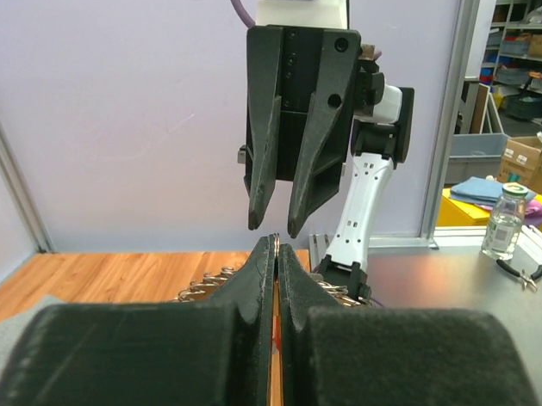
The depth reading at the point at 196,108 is 75.3 centimeters.
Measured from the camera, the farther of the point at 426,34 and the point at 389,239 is the point at 389,239.
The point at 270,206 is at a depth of 85.7 centimeters.
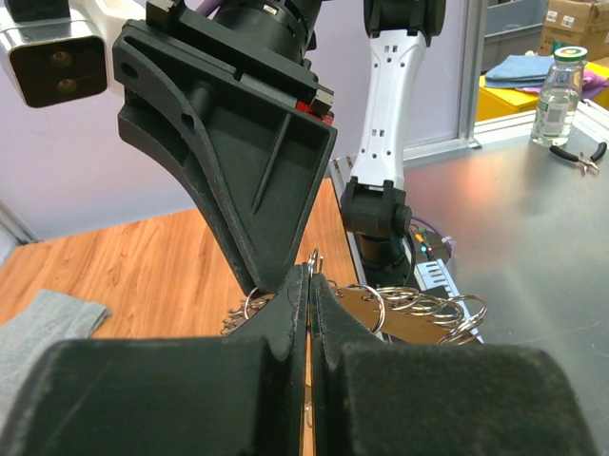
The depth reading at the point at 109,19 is 17.0 centimeters.
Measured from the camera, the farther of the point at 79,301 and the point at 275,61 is the point at 79,301.
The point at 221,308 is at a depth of 57.7 centimeters.
